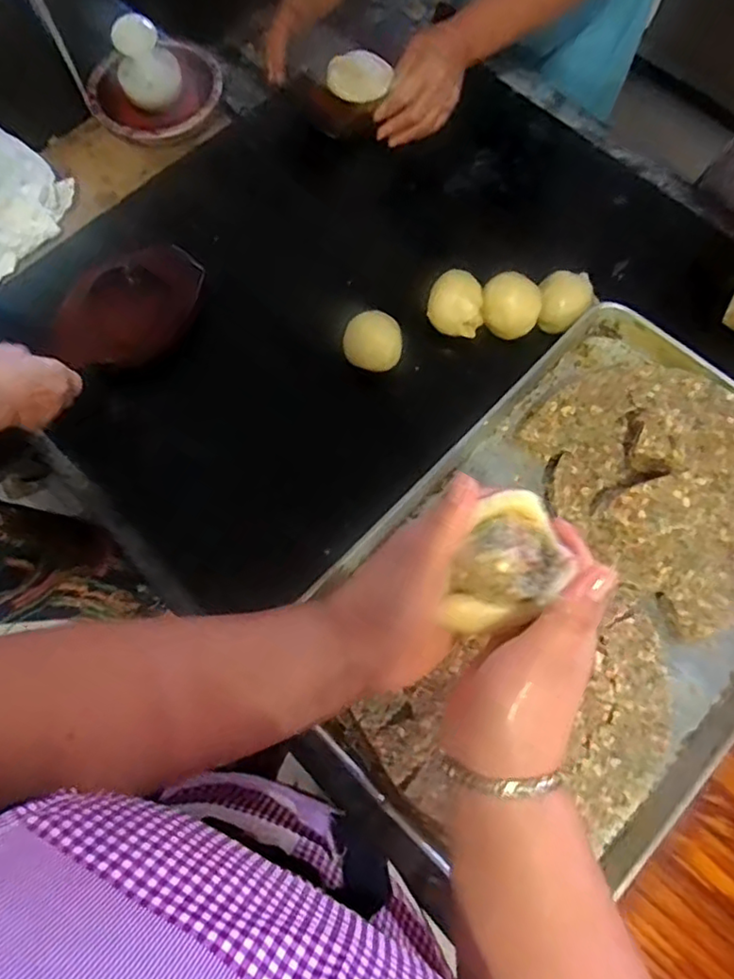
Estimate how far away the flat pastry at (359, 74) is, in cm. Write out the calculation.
Edges: (325, 76), (393, 76)
Physical span: about 10.0 cm
Apparent span = 393 - 325 = 68 px
Focal length: about 610 px
Distance from the camera = focal length * physical span / apparent span = 610 * 10.0 / 68 = 89.7 cm
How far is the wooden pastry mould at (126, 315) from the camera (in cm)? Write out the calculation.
Edges: (57, 310), (196, 309)
Physical span: about 17.5 cm
Apparent span = sqrt((196 - 57)^2 + (310 - 309)^2) = 139 px
Distance from the camera = focal length * physical span / apparent span = 610 * 17.5 / 139 = 76.8 cm
